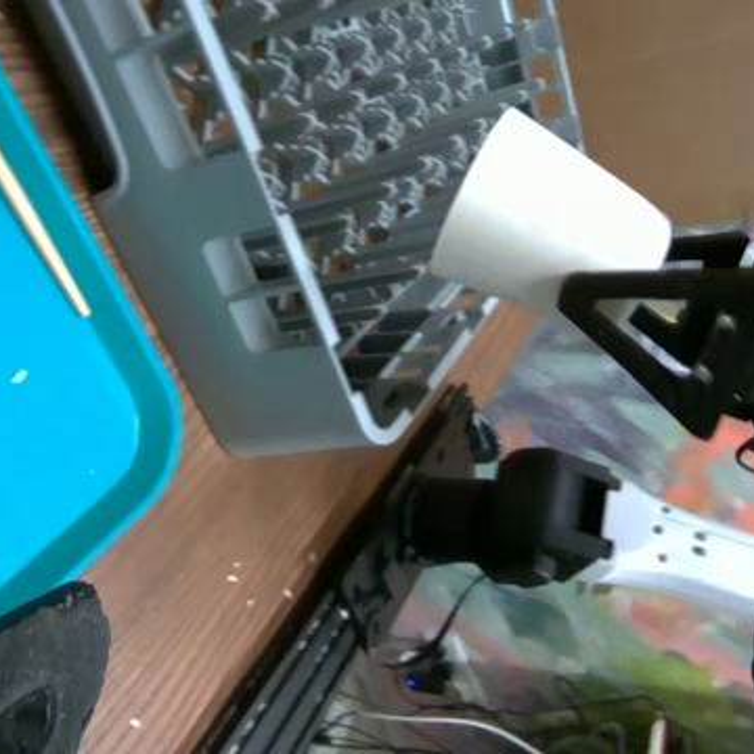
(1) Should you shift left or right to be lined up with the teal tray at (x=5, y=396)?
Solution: Left.
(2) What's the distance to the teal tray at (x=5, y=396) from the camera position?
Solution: 289 millimeters.
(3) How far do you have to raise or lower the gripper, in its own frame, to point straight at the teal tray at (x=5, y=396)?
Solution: Down: 62 millimeters.
